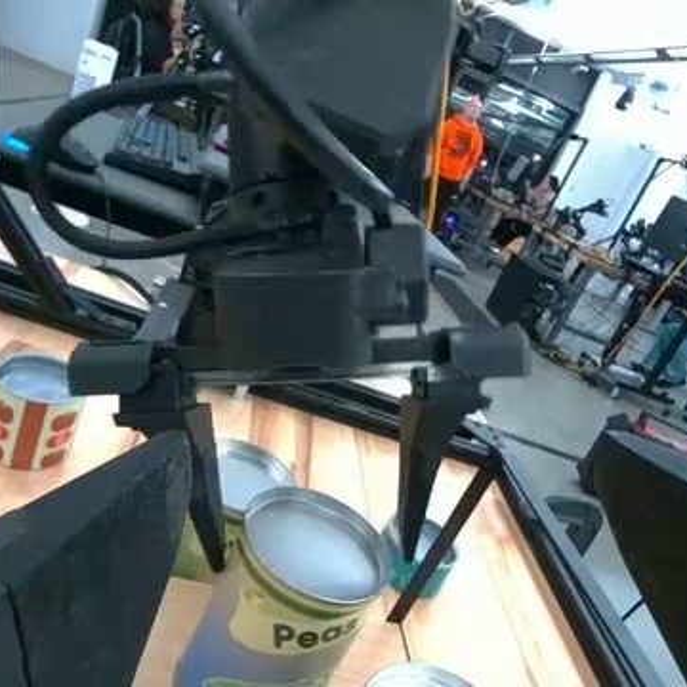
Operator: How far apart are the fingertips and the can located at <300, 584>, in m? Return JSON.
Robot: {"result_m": 0.154}
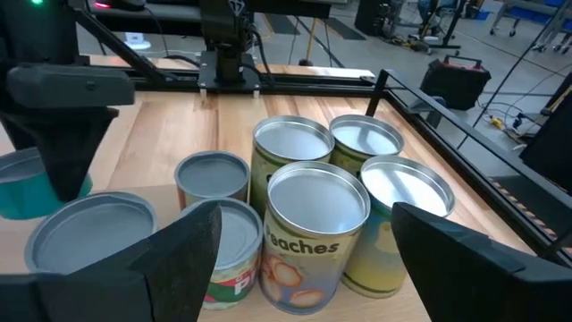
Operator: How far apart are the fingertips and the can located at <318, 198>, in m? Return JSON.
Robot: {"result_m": 0.083}
